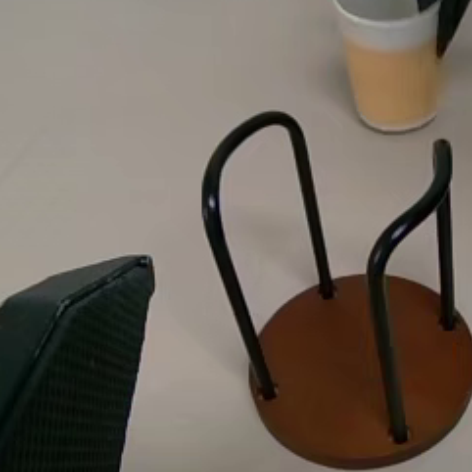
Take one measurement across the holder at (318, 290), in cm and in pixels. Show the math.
True size ~ 9.9 cm
Endpoints: (230, 301), (454, 274)
Apparent size = sqrt((454 - 230)**2 + (301 - 274)**2) = 226 px
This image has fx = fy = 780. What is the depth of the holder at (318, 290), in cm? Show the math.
Depth = focal length * true size / apparent size = 780 * 9.9 / 226 = 34.2 cm
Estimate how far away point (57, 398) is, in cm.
7.2
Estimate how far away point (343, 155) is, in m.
0.47
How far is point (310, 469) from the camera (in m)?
0.33
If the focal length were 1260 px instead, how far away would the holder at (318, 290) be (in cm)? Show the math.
Depth = focal length * true size / apparent size = 1260 * 9.9 / 226 = 55.2 cm
